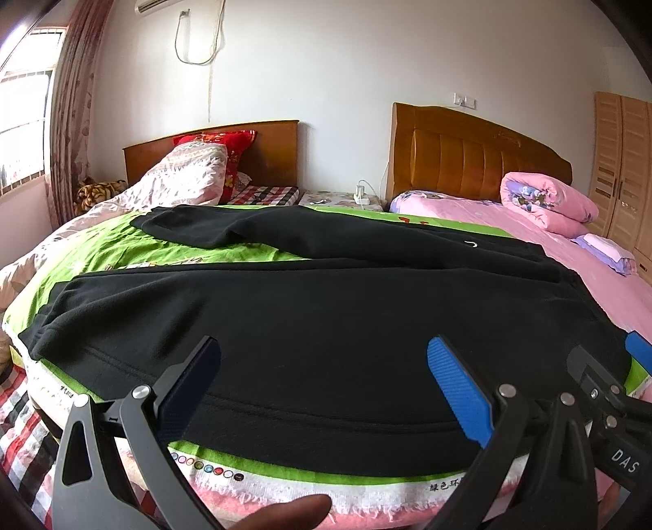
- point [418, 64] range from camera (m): 1.2
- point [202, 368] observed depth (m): 0.1
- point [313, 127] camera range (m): 1.5
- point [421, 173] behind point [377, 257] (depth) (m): 1.1
